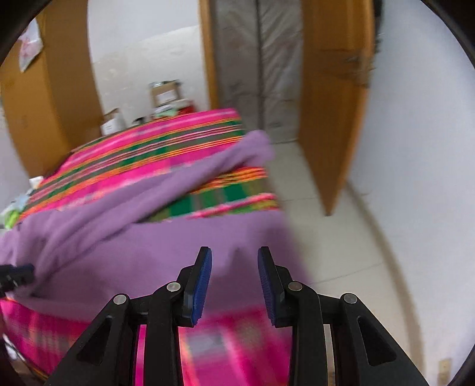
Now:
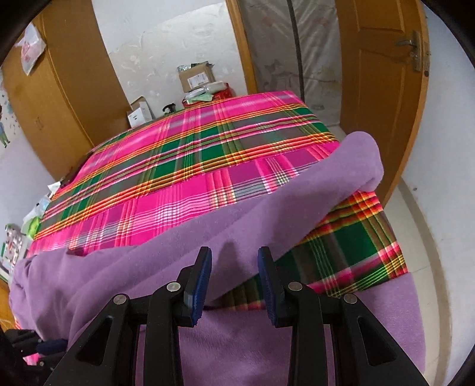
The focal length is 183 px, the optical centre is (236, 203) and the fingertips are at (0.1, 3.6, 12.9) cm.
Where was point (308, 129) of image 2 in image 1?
[230, 134]
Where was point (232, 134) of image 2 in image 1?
[178, 140]
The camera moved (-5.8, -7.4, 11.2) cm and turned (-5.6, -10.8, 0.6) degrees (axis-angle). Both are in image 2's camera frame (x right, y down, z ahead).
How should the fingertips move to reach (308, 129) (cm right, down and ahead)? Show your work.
Same point in image 1: (230, 134)
Lens distortion: too large to triangulate
Estimated depth ≈ 26.4 cm
Right of the camera ≈ 11.6 cm
Down from the camera ≈ -12.1 cm
Offset = (right, down, depth) - fingertips = (11.6, -12.1, 26.4) - (0.1, 3.6, 12.9) = (11.5, -15.7, 13.5) cm
Between the fingers? no
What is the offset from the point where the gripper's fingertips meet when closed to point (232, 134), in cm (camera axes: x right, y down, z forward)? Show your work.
Same point in image 1: (178, 140)
Lens distortion: too large to triangulate
Estimated depth ≈ 29.3 cm
Right of the camera ≈ -0.6 cm
Down from the camera ≈ -11.6 cm
Offset = (right, down, depth) - fingertips = (-0.6, -11.6, 29.3) - (0.1, 3.6, 12.9) = (-0.7, -15.2, 16.4) cm
Between the fingers? no
